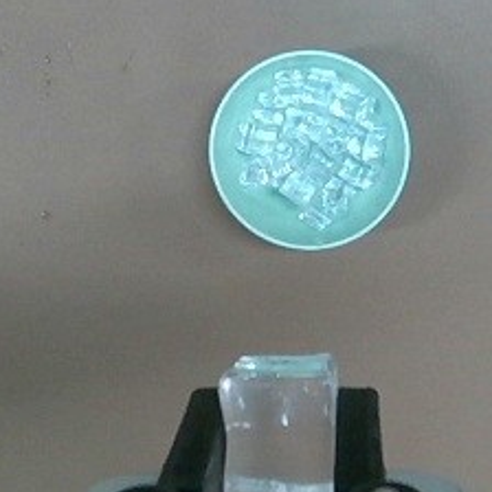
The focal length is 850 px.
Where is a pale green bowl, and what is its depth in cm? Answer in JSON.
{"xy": [258, 209], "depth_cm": 59.5}
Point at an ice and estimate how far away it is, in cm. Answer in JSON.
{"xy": [277, 398], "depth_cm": 15.5}
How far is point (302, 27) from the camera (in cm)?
61.4
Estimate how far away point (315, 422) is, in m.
0.153
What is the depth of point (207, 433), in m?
0.141
